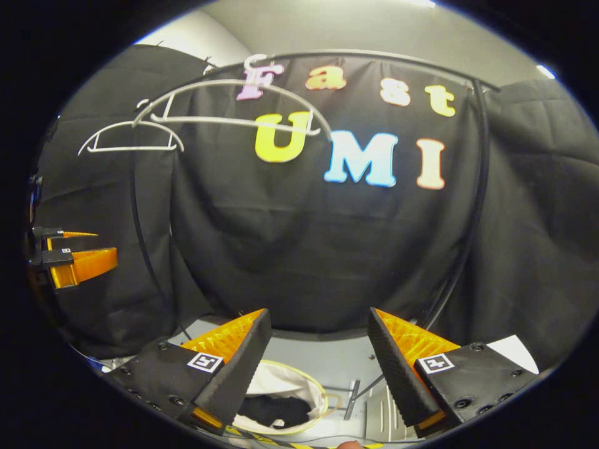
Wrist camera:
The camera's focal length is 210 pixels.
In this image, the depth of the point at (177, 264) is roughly 1.090 metres.
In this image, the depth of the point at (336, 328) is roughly 1.091 metres.
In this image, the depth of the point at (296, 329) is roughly 1.107 metres.
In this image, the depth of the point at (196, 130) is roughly 0.955 metres.
